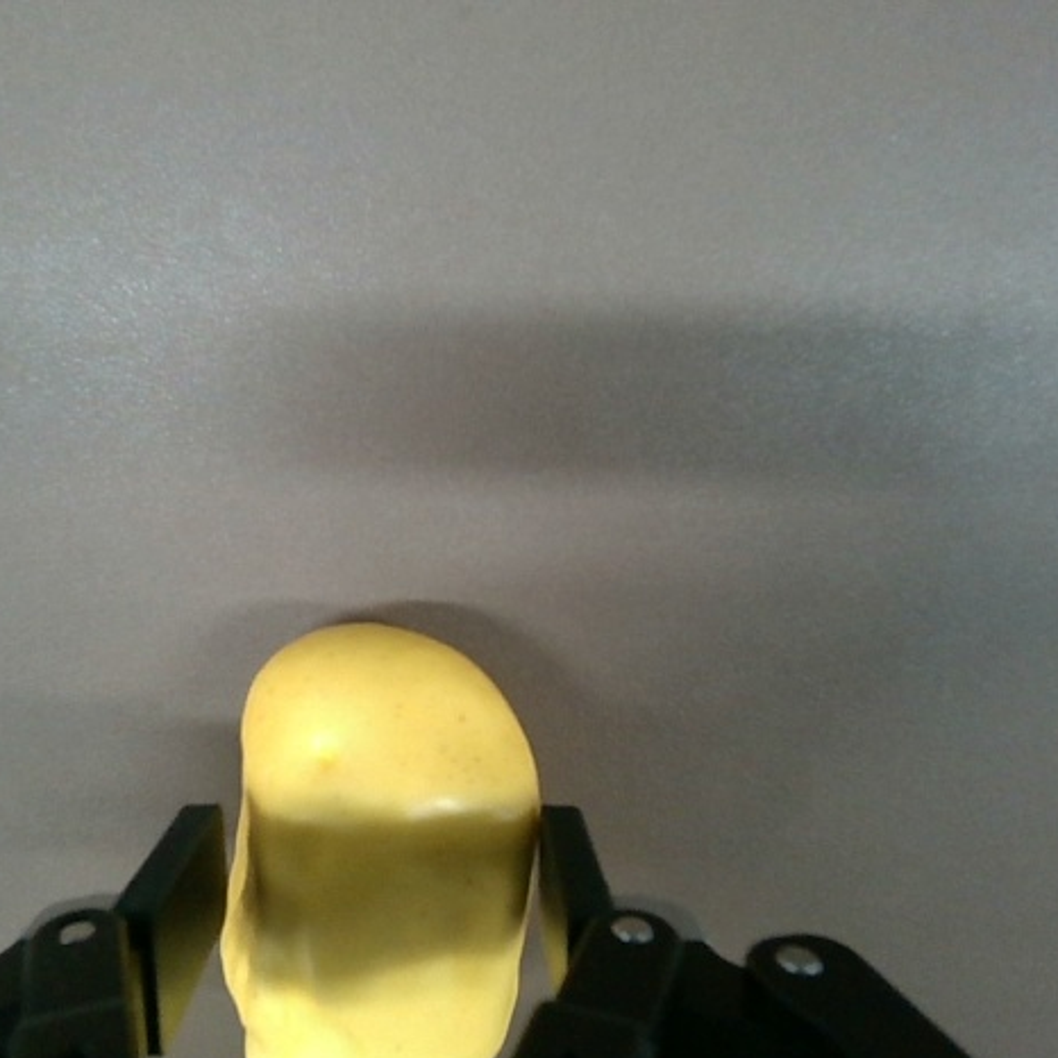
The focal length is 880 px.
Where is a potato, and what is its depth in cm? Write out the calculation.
Location: (391, 793)
Endpoints: (237, 849), (527, 874)
Span in pixels = sqrt((527 - 237)^2 + (874 - 849)^2) = 291 px
Real span ≈ 4.9 cm
Depth = focal length * real span / span in pixels = 880 * 4.9 / 291 = 14.8 cm
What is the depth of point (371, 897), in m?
0.14
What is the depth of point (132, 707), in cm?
17.8
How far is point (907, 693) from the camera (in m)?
0.17
